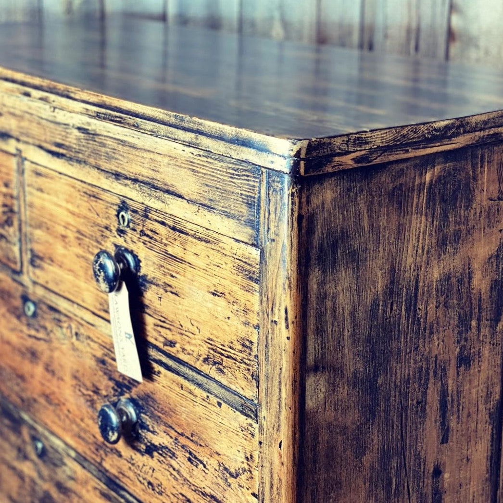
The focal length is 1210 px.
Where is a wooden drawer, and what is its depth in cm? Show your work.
Pixel: (169, 278)
Endpoints: (26, 194), (256, 342)
Apparent size = √((256 − 26)² + (342 − 194)²) = 274 px
Real size ≈ 24.2 cm
Distance from the camera = focal length × real size / apparent size = 1210 × 24.2 / 274 = 106.9 cm
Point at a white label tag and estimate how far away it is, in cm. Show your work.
Pixel: (124, 333)
Endpoints: (121, 281), (132, 378)
Apparent size = √((132 − 121)² + (378 − 281)²) = 98 px
Real size ≈ 9.0 cm
Distance from the camera = focal length × real size / apparent size = 1210 × 9.0 / 98 = 111.1 cm
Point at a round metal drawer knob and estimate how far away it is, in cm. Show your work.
Pixel: (118, 421)
Endpoints: (103, 439), (132, 403)
Apparent size = √((132 − 103)² + (439 − 403)²) = 46 px
Real size ≈ 4.4 cm
Distance from the camera = focal length × real size / apparent size = 1210 × 4.4 / 46 = 115.7 cm
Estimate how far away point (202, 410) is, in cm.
105.7
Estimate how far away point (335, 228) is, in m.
0.950
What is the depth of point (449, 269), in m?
1.031
